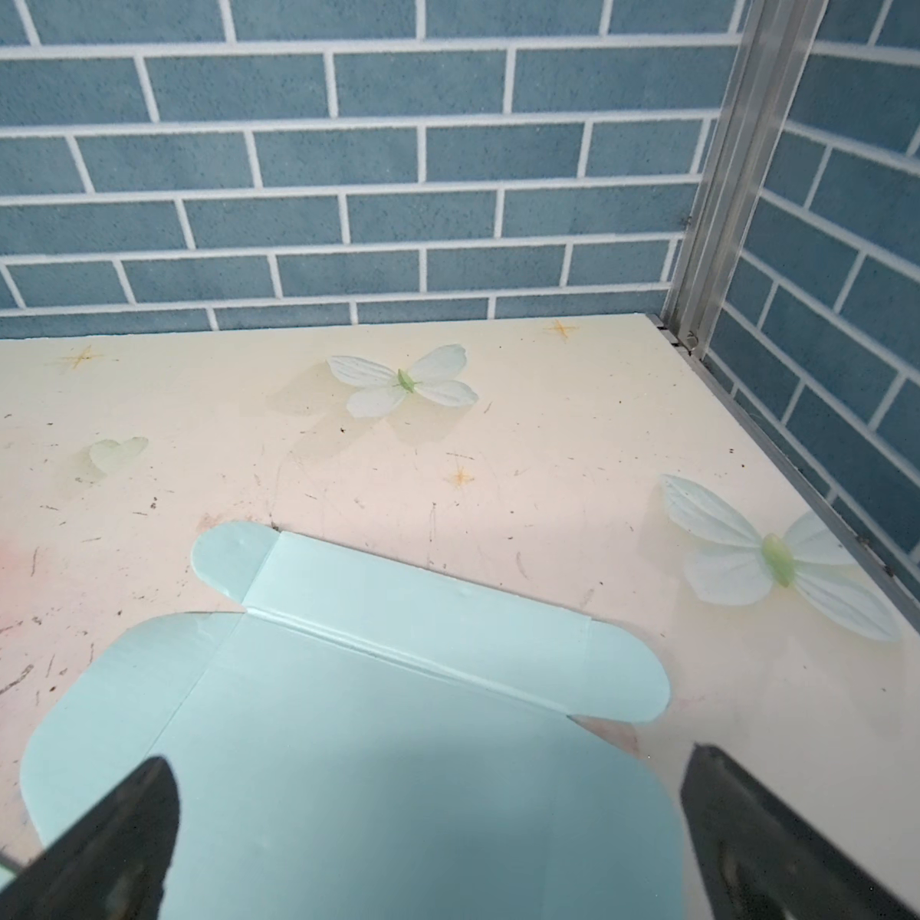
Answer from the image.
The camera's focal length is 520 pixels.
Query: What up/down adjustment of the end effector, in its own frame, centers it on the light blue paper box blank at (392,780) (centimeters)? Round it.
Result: 8 down
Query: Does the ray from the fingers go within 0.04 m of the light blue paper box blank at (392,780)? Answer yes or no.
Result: No.
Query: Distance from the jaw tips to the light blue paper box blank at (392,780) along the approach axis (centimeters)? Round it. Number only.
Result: 5
